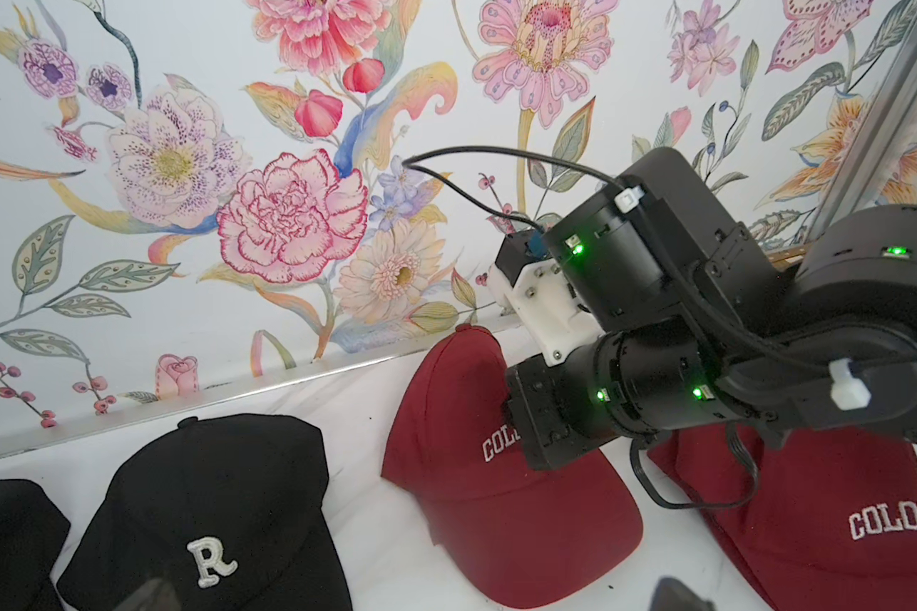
If the black cap at <209, 515> were shoved straight toward the red cap at <533, 532>, which way would it slide in the camera's view, right or left?
right
Suppose a coordinate system puts the red cap at <533, 532> at a lower x than the black cap at <209, 515>. Toward which image side, left or right, does x increase?
left
